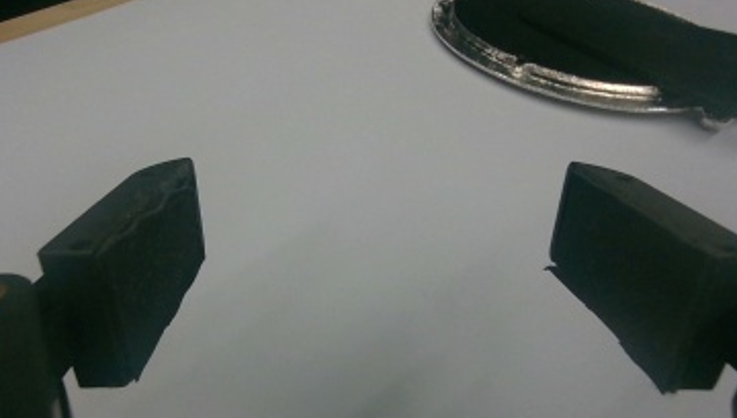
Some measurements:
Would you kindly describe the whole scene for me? Two dark gripper fingers stand apart over a plain, pale surface. Near the top right is a shiny, silvery curved rim with dark material across it, partly out of frame. A strip of light brown edging shows in the top left corner.
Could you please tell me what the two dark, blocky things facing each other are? The gripper's fingers
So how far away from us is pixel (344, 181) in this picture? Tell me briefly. It's about 0.206 m away.
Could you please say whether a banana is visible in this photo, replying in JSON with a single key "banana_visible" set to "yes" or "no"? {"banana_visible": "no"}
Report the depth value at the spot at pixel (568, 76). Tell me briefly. I'd say 0.235 m.
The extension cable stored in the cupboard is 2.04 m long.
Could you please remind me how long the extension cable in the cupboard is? The extension cable in the cupboard is 2.04 m long.
